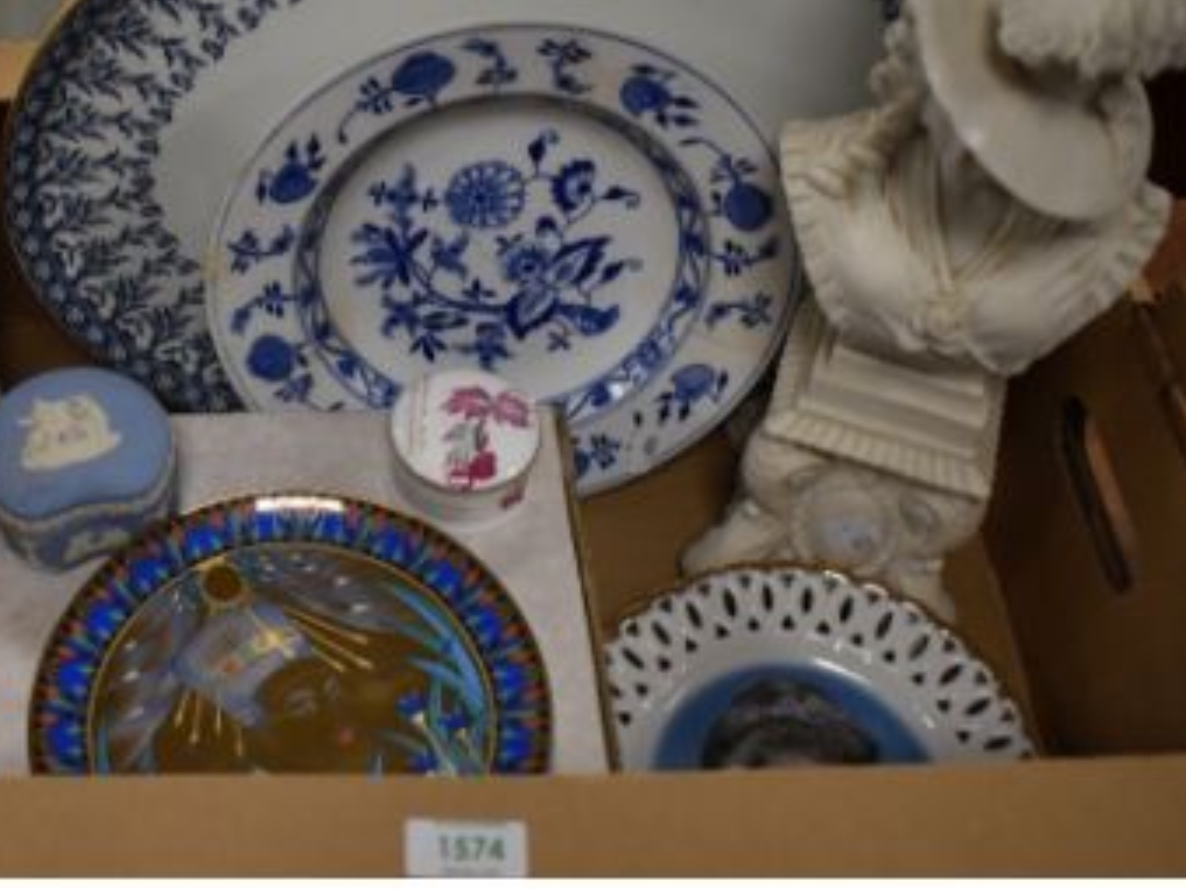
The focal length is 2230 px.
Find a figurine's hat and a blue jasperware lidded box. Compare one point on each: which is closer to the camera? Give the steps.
Figurine's hat: pixel (998, 89), depth ~ 80.0 cm
Blue jasperware lidded box: pixel (75, 463), depth ~ 91.4 cm
Depths: 80.0 < 91.4
Answer: figurine's hat
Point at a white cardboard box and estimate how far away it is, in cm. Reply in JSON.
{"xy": [274, 467], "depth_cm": 98.9}
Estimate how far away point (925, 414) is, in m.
0.977
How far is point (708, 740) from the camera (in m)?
0.996
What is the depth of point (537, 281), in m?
1.036
